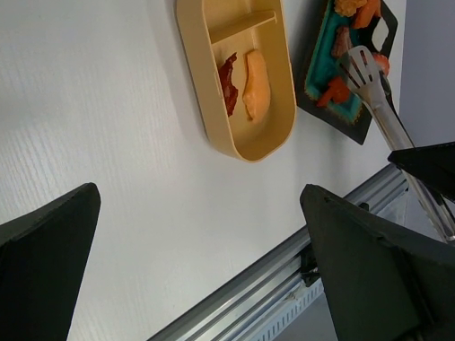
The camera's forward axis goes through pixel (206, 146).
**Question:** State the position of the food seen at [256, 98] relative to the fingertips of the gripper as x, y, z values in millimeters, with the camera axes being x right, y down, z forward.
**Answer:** 56, -72, 233

